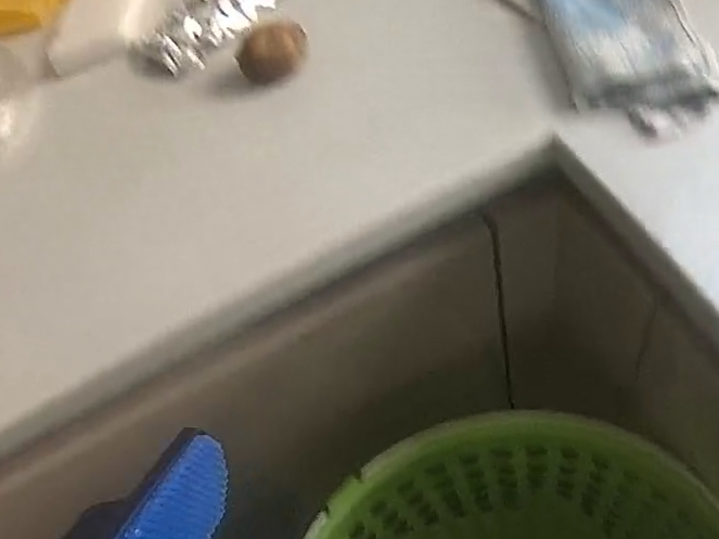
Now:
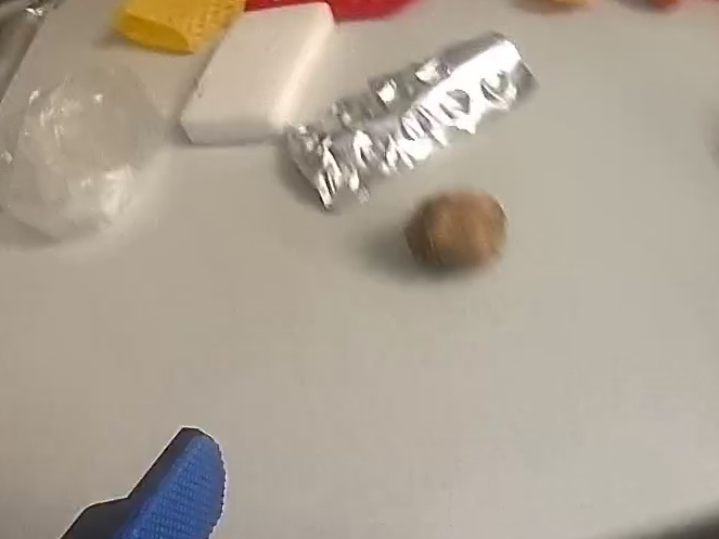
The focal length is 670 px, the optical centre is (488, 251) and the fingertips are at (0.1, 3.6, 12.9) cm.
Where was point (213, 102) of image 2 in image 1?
[71, 37]
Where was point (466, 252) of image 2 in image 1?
[282, 57]
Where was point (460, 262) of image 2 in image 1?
[280, 71]
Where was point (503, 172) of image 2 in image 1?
[300, 19]
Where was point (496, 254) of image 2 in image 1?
[303, 54]
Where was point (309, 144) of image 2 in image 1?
[153, 39]
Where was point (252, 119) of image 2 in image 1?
[104, 38]
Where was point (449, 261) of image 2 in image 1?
[272, 72]
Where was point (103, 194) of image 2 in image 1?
out of view
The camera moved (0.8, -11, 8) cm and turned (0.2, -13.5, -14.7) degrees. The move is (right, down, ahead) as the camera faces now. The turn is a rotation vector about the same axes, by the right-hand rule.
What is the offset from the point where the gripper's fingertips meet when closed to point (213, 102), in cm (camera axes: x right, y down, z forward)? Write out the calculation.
Match in image 1: (71, 37)
Lens distortion: too large to triangulate
Depth by eye ≈ 32.1 cm
Right of the camera ≈ -14.3 cm
Down from the camera ≈ -7.7 cm
From the fingertips = (right, down, depth) - fingertips = (-14.3, -7.7, 32.1) - (0.1, 3.6, 12.9) = (-14.4, -11.3, 19.2) cm
If I closed now, would that point be between the fingertips? no
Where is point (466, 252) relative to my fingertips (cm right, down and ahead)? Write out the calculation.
Match in image 1: (282, 57)
Lens distortion: too large to triangulate
Depth by eye ≈ 24.4 cm
Right of the camera = (x - centre x) × depth / focal length = (466 - 488) × 24.4 / 670 = -0.8 cm
Down from the camera = (y - centre y) × depth / focal length = (252 - 251) × 24.4 / 670 = 0.0 cm
From the fingertips = (right, down, depth) - fingertips = (-0.8, 0.0, 24.4) - (0.1, 3.6, 12.9) = (-0.9, -3.6, 11.5) cm
If I closed now, would that point be between the fingertips? no
